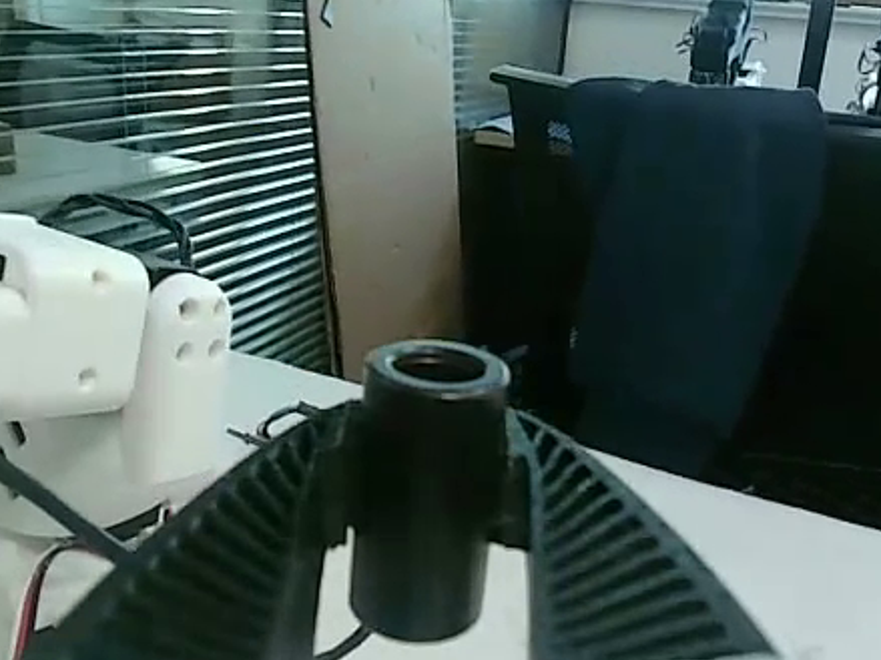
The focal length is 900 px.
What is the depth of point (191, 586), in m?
0.092
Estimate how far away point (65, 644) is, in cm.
8.4
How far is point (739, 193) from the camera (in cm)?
62.9
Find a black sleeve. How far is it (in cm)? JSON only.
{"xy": [430, 482], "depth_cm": 12.3}
